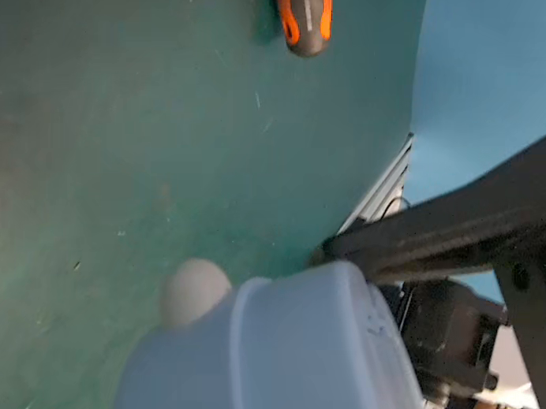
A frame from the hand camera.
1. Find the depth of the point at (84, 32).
6.3 inches
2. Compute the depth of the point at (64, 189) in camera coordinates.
6.7 inches
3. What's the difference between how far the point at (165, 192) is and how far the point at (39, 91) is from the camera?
2.6 inches
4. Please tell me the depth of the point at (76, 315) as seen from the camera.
7.6 inches
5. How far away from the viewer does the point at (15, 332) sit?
6.8 inches
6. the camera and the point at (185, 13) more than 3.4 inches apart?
yes
